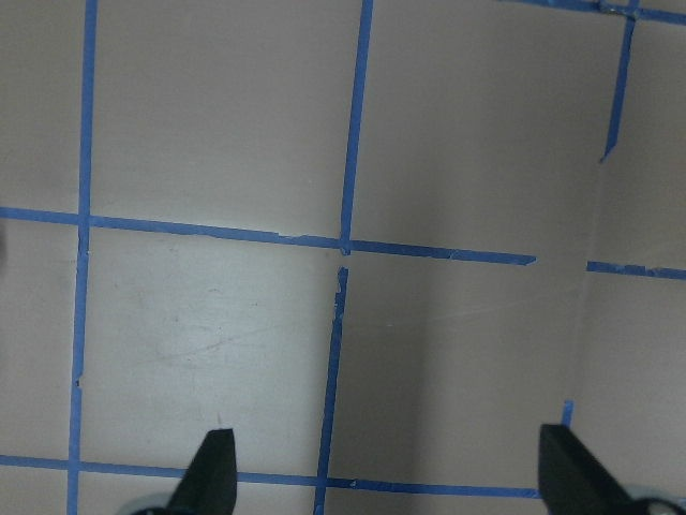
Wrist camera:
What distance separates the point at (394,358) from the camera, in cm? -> Approx. 48.5 centimetres.
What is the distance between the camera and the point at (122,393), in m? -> Approx. 0.476 metres.
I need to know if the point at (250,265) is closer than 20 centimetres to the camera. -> Nope.
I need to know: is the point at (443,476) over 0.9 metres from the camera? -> Nope.
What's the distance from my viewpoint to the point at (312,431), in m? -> Approx. 0.489 metres.
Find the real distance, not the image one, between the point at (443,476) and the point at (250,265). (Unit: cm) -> Approx. 28.7 centimetres.
